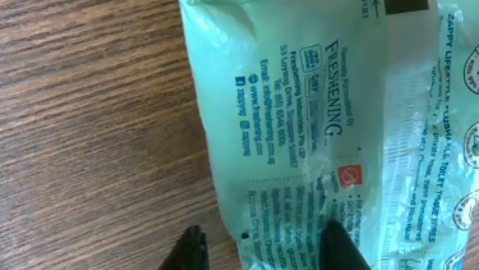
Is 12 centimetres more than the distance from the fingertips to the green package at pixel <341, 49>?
Yes
